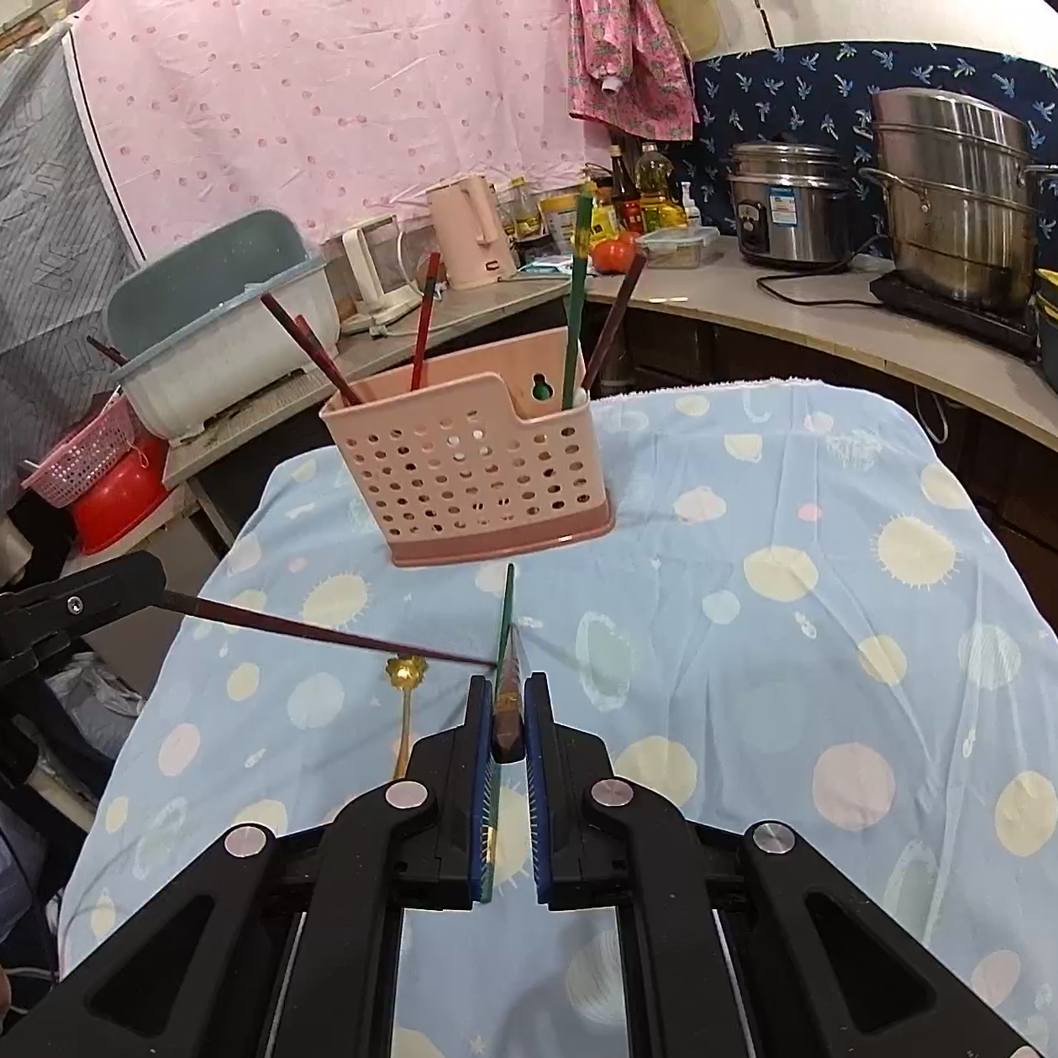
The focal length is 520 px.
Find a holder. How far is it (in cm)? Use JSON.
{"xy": [466, 468], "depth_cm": 36.2}
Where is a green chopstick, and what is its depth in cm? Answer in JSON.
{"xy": [583, 202], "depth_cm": 23.3}
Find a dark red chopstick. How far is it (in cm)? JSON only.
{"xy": [434, 260], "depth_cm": 33.4}
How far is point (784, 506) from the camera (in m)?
0.361
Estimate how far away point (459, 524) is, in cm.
40.1
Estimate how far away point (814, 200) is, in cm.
64.9
